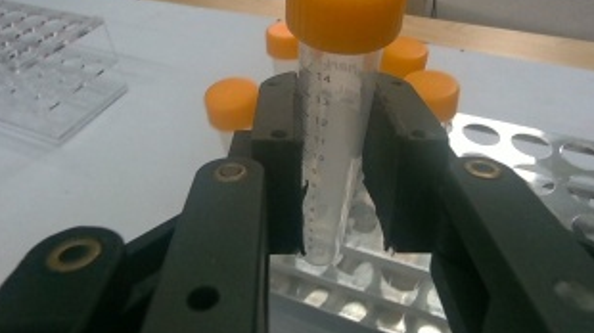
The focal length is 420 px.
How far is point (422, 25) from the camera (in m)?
0.496
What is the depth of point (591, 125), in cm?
32.2
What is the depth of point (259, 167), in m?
0.074
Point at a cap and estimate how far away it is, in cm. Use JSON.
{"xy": [435, 87], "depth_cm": 15.1}
